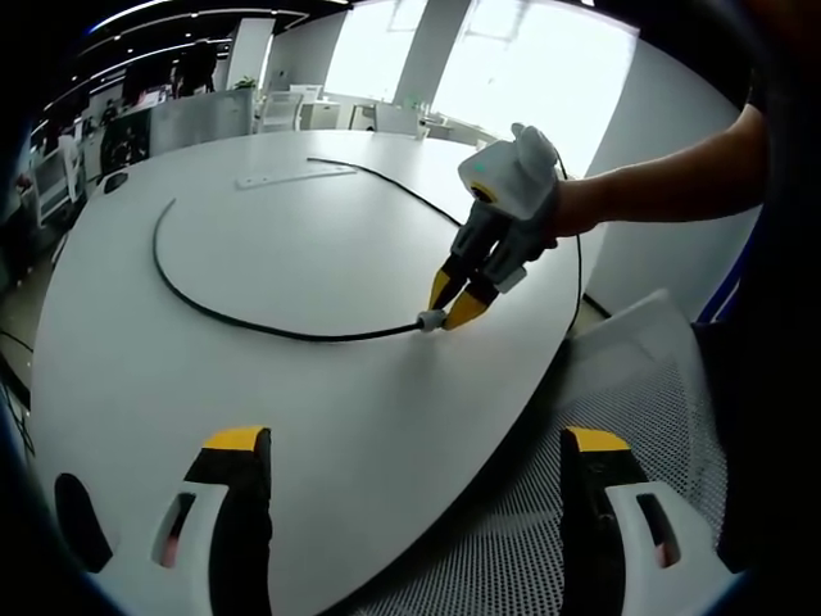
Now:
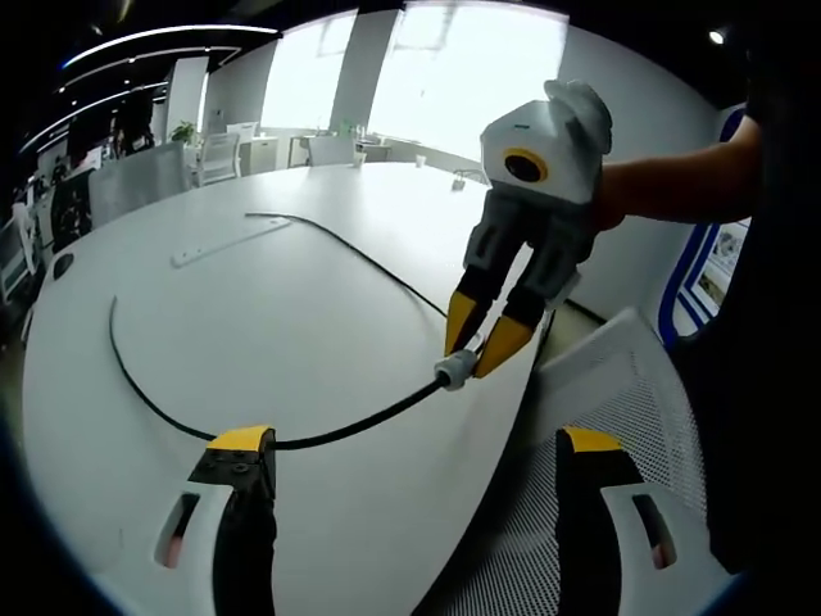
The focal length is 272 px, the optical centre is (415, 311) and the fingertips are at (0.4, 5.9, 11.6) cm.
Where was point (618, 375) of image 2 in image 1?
[647, 353]
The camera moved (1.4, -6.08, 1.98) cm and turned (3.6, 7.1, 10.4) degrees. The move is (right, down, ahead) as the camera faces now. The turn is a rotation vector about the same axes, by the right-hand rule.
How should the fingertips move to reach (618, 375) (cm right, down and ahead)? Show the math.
Match in image 1: (647, 353)
Lens distortion: too large to triangulate
Estimated depth ≈ 22.8 cm
Right of the camera ≈ 22.1 cm
Down from the camera ≈ 6.9 cm
From the fingertips = (right, down, depth) - fingertips = (22.1, 6.9, 22.8) - (0.4, 5.9, 11.6) = (21.7, 1.0, 11.2) cm
Between the fingers? no
